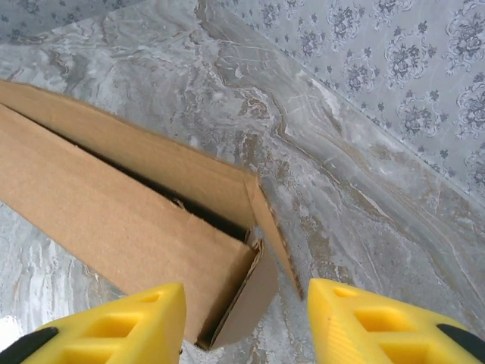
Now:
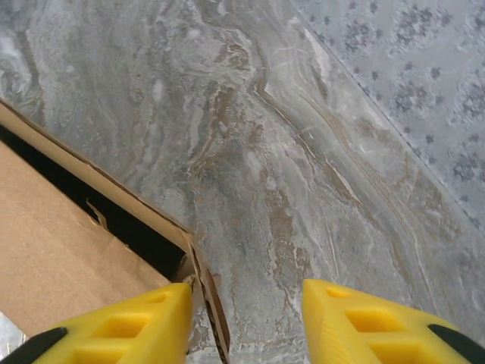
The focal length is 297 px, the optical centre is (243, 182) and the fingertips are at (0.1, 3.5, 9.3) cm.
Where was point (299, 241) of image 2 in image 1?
[339, 260]
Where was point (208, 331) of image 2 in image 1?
[266, 353]
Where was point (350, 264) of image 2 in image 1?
[392, 277]
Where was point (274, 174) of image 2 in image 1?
[305, 202]
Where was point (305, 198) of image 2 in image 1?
[338, 220]
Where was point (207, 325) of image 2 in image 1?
[264, 348]
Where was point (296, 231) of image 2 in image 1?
[334, 251]
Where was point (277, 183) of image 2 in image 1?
[309, 210]
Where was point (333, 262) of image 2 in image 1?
[375, 277]
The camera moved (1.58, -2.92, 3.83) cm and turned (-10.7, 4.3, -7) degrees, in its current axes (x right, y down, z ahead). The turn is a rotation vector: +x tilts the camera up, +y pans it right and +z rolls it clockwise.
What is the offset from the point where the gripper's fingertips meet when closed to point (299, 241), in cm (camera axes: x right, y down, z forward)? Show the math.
Match in image 1: (339, 260)
Lens distortion: small
Without the rotation = (339, 260) rotated by (10.7, -4.3, 7) degrees = (306, 211)
Parallax in y = 211 - 241 = -30 px
Pixels from centre = 211 - 182 = 29 px
Depth = (focal length * move down - pixels from centre * move ahead) / parallax = (297 * (-2.92) - 29 * 3.83) / (-30) = (-867.24 - 111.07) / (-30) = -978.31 / (-30) = 32.6 cm
Right of the camera = (x - centre x) * depth / focal length = (299 - 243) * 32.6 / 297 = 6.1 cm
Down from the camera = (y - centre y) * depth / focal length = (241 - 182) * 32.6 / 297 = 6.5 cm
From the fingertips = (right, down, depth) - fingertips = (6.1, 6.5, 32.6) - (0.1, 3.5, 9.3) = (6.0, 3.0, 23.3) cm
Would the fingertips close on that exact spot? no
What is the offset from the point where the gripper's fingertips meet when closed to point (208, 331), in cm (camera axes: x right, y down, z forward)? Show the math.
Match in image 1: (266, 353)
Lens distortion: small
Without the rotation = (266, 353) rotated by (10.7, -4.3, 7) degrees = (227, 286)
Parallax in y = 286 - 331 = -45 px
Pixels from centre = 286 - 182 = 104 px
Depth = (focal length * move down - pixels from centre * move ahead) / parallax = (297 * (-2.92) - 104 * 3.83) / (-45) = (-867.24 - 398.32) / (-45) = -1265.56 / (-45) = 28.1 cm
Right of the camera = (x - centre x) * depth / focal length = (208 - 243) * 28.1 / 297 = -3.3 cm
Down from the camera = (y - centre y) * depth / focal length = (331 - 182) * 28.1 / 297 = 14.1 cm
From the fingertips = (right, down, depth) - fingertips = (-3.3, 14.1, 28.1) - (0.1, 3.5, 9.3) = (-3.4, 10.6, 18.8) cm
Would the fingertips close on that exact spot? no
